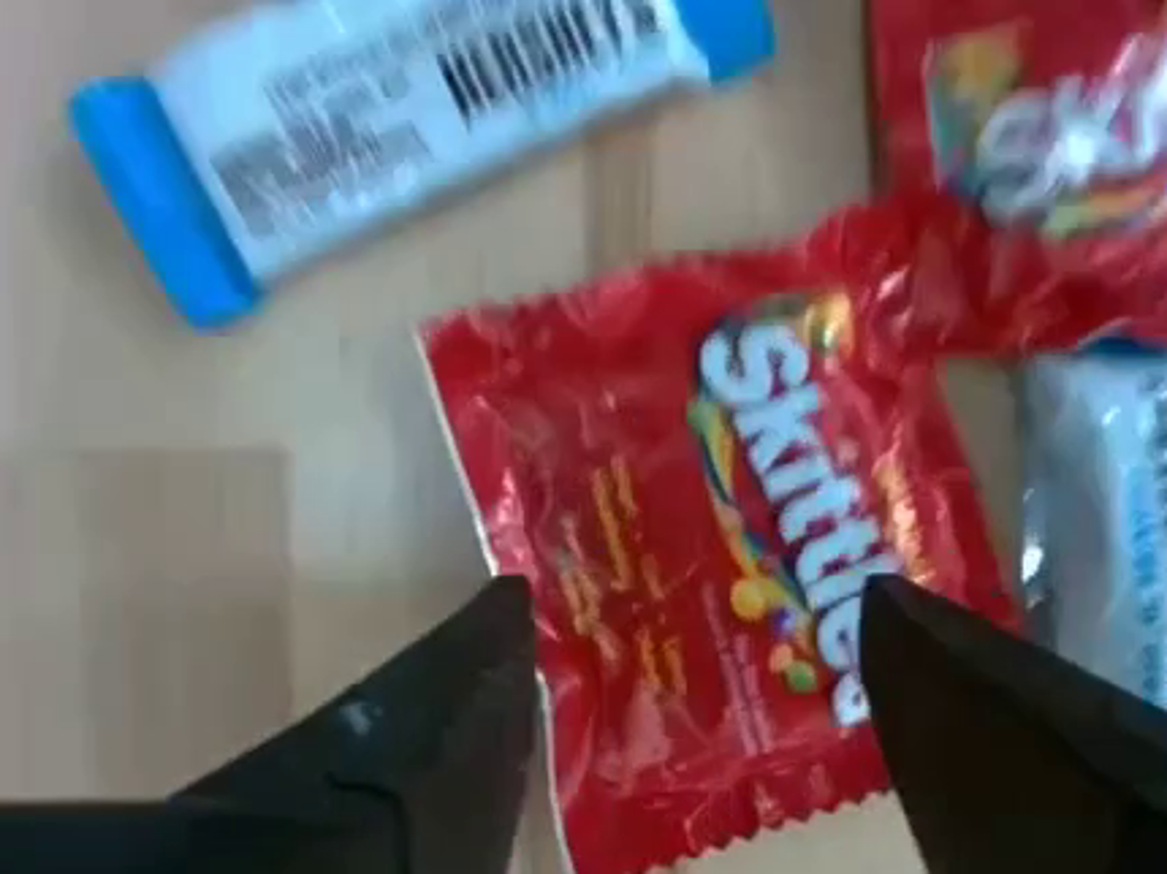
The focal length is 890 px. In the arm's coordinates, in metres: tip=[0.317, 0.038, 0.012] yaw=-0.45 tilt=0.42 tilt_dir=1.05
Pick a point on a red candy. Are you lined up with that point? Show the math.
Red candy: pixel (706, 438)
Spot straight below the gripper: (715, 617)
Gap right in the picture ~ -0.001 m
Gap up in the picture ~ 0.025 m
Picture right, in the arm's axes = (cos(yaw), sin(yaw)) = (cos(-0.45), sin(-0.45)) = (0.900, -0.435)
Picture up, in the arm's axes = (-sin(yaw), cos(yaw)) = (0.435, 0.900)
Move = gap right * picture right + gap up * picture up = -0.001 * (0.900, -0.435) + 0.025 * (0.435, 0.900) = (0.010, 0.023) m
Goal = tip + move = (0.317, 0.038) + (0.010, 0.023) = (0.327, 0.061) m
Distance to move = sqrt(0.010**2 + 0.023**2) = 0.025 m
Lined up (within 0.02 m)? 0.025 >= 0.02, so no
